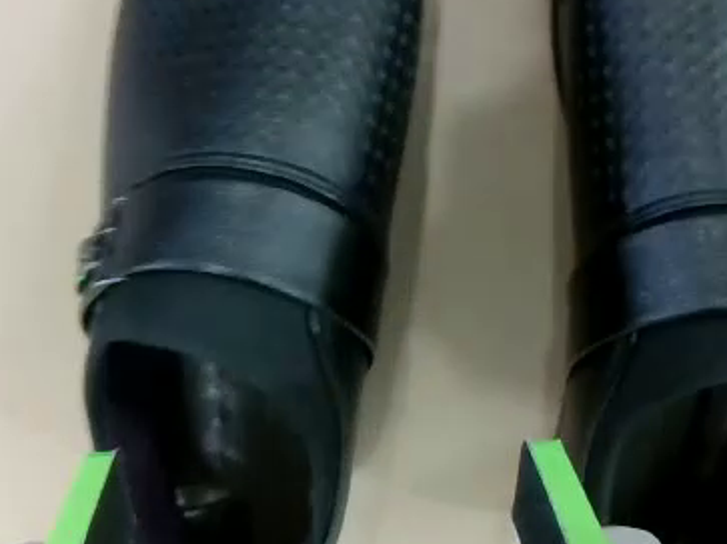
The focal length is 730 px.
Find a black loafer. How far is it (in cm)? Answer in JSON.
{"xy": [235, 263], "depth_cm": 14.6}
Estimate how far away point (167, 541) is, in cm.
17.8
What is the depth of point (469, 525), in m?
0.270
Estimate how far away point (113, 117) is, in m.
0.187
